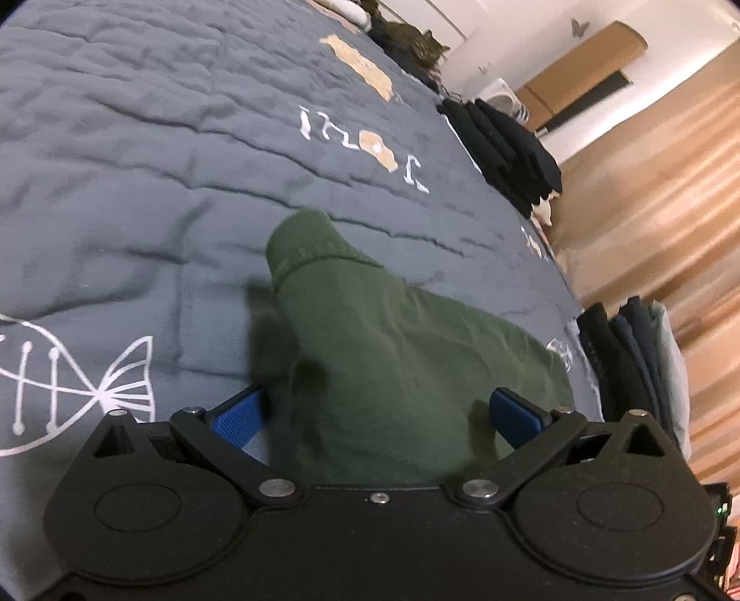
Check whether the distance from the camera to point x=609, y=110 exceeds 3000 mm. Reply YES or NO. NO
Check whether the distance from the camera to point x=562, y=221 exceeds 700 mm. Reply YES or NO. YES
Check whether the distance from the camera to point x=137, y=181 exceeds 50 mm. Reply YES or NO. YES
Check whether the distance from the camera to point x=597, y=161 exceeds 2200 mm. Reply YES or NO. NO
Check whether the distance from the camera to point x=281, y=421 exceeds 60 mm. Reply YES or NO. YES
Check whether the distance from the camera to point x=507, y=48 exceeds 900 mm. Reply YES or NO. YES
